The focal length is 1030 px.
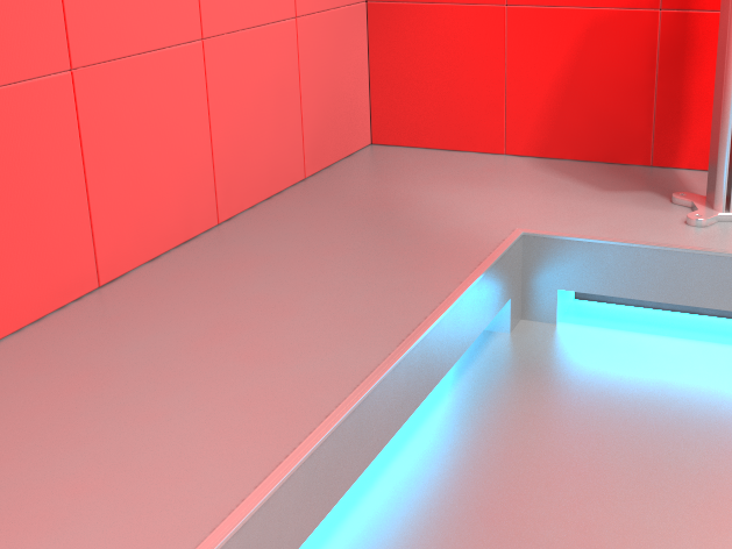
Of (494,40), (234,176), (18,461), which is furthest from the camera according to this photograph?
(494,40)

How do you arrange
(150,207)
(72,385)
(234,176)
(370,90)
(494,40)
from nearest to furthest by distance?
1. (72,385)
2. (150,207)
3. (234,176)
4. (494,40)
5. (370,90)

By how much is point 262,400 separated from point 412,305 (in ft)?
1.67

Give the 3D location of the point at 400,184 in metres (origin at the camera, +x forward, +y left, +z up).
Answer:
(3.18, -0.11, 0.28)

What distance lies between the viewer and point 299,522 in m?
1.69

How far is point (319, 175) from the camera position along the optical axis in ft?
10.9

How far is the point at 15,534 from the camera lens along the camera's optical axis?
4.97ft

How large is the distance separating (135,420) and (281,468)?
0.32 m

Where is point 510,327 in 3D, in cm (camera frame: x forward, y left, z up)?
(270, -38, -14)

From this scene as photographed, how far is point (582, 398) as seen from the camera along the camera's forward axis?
2347 mm

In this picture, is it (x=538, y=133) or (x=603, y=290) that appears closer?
(x=603, y=290)

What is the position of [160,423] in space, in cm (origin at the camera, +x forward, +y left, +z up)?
(180, 35, -25)

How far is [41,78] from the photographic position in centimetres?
218

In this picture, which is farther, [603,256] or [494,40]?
[494,40]

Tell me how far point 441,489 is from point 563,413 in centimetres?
41

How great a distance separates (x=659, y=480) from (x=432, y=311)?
0.59m

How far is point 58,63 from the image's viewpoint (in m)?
2.22

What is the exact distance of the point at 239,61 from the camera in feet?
9.33

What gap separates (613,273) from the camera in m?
2.63

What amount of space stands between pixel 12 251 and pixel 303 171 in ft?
4.06

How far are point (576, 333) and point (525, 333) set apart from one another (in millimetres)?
135

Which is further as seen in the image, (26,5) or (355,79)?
(355,79)

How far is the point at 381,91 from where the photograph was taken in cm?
361
